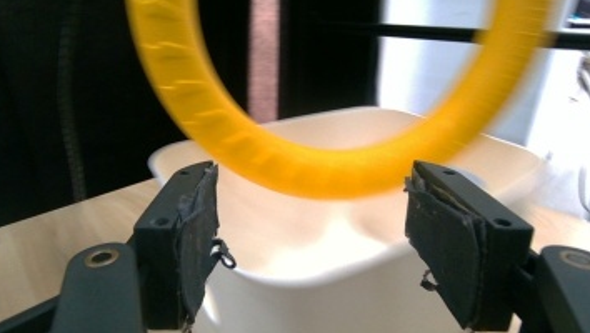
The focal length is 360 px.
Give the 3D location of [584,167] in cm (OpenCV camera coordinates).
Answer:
(152.0, 0.4, 195.5)

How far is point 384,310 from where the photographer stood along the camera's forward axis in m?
0.198

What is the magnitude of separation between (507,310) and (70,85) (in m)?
1.267

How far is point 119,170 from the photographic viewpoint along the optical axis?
1250 millimetres

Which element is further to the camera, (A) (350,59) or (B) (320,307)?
(A) (350,59)

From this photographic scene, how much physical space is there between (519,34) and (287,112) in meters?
1.395

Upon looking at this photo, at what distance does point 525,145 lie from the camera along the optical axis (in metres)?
1.553

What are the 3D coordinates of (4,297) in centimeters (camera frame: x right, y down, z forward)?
(-27.6, 12.4, 32.9)

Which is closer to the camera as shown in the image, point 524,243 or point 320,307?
point 524,243

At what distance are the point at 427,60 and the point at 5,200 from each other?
171.0 centimetres

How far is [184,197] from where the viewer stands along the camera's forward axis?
0.083 metres

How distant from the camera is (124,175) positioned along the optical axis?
1268 mm

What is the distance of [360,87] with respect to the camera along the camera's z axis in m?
1.564

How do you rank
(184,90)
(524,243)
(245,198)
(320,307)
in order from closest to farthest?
(524,243) < (320,307) < (184,90) < (245,198)

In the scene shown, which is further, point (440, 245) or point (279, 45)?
point (279, 45)

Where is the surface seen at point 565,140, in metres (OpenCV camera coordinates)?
(1.583, -0.151, 2.169)

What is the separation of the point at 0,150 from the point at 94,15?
0.495m

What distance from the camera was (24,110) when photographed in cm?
102.4

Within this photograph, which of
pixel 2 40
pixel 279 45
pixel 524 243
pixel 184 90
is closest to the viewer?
pixel 524 243

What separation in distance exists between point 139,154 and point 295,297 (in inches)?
49.77

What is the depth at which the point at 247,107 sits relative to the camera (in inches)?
63.87

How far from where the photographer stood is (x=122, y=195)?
502 millimetres

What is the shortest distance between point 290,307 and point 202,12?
4.399 feet
